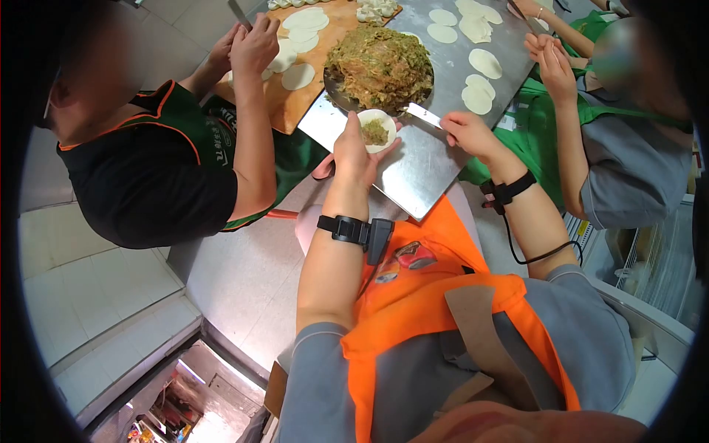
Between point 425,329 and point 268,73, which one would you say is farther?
point 268,73

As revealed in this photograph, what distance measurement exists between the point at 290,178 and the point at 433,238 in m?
0.386

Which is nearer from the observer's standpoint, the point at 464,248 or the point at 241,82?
the point at 241,82

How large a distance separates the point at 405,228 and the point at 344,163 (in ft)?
1.136

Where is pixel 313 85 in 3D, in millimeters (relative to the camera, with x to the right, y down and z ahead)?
(-112, -319, 422)

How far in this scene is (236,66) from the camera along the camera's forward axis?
277 mm

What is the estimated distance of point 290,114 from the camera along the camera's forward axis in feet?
1.418

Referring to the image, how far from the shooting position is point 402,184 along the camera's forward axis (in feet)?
1.505

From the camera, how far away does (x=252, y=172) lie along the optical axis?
357 mm

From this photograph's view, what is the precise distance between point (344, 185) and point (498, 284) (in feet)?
0.831

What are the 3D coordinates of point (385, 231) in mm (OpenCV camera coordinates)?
(32, 3, 329)

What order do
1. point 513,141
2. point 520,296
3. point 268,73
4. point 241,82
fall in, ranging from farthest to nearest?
1. point 513,141
2. point 268,73
3. point 241,82
4. point 520,296

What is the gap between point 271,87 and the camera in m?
0.422

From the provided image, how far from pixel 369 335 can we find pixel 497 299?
16.0cm

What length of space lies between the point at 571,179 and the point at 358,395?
19.18 inches

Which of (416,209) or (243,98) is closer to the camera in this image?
(243,98)

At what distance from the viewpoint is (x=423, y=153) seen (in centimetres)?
44.4

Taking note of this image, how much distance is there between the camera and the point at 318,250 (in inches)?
12.76

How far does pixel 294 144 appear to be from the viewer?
500 millimetres

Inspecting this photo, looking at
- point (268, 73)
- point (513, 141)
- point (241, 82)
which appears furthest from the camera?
point (513, 141)

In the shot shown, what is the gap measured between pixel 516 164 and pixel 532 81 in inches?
18.26

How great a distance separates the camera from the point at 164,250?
1.222 m

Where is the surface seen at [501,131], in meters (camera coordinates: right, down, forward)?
(0.364, -0.261, 0.482)
